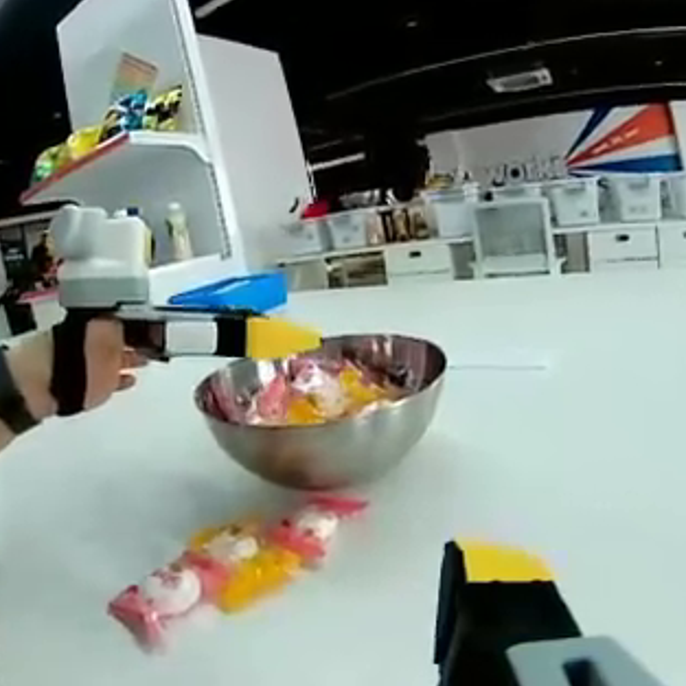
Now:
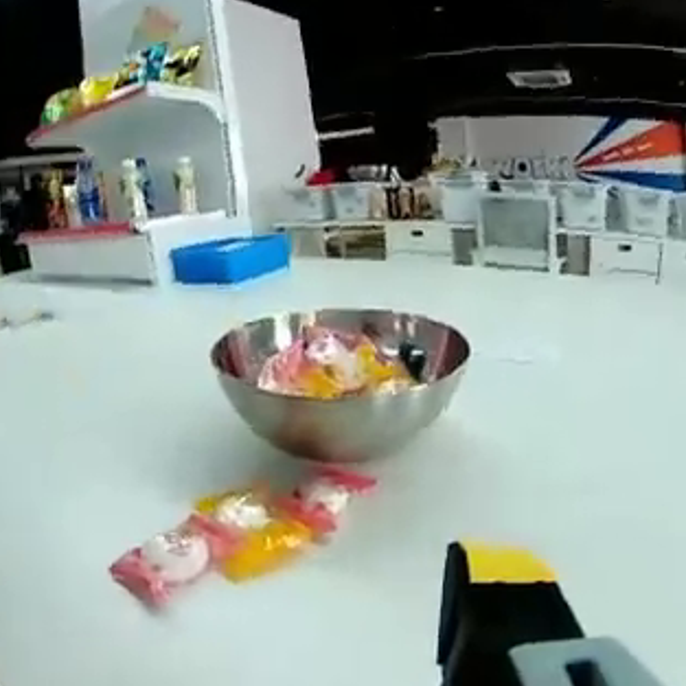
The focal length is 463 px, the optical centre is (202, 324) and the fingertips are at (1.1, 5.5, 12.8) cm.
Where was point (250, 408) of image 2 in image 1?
[235, 444]
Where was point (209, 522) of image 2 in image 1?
[201, 557]
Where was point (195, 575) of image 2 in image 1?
[188, 608]
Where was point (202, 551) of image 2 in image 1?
[194, 585]
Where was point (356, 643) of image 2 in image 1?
[345, 665]
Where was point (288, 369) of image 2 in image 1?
[270, 402]
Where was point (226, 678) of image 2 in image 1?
out of view
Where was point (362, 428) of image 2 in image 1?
[346, 451]
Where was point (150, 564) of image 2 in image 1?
[144, 599]
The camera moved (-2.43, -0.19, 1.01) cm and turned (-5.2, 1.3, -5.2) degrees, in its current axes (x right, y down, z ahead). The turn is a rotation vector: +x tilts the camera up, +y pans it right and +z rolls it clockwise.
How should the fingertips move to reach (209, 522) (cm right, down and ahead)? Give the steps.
Same point in image 1: (201, 557)
Lens distortion: noticeable, but triangulation still works here
Without the rotation = (201, 557) rotated by (5.2, -1.3, 5.2) degrees = (172, 505)
Shift in x = 172 - 209 = -37 px
Pixels from centre = 172 - 202 = -30 px
Depth = (focal length × move right - pixels from centre × move ahead) / shift = (463 × (-2.43) - (-30) × 1.01) / (-37) = (-1125.09 - (-30.3)) / (-37) = -1094.79 / (-37) = 29.6 cm
Right of the camera ≈ 0.5 cm
Down from the camera ≈ 13.6 cm
Offset = (right, down, depth) - fingertips = (0.5, 13.6, 29.6) - (1.1, 5.5, 12.8) = (-0.6, 8.1, 16.8) cm
Between the fingers? no
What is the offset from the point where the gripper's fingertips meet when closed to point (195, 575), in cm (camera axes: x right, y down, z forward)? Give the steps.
Same point in image 1: (188, 608)
Lens distortion: too large to triangulate
Depth by eye ≈ 25.3 cm
Right of the camera ≈ -0.5 cm
Down from the camera ≈ 15.4 cm
Offset = (right, down, depth) - fingertips = (-0.5, 15.4, 25.3) - (1.1, 5.5, 12.8) = (-1.6, 9.9, 12.5) cm
Between the fingers? no
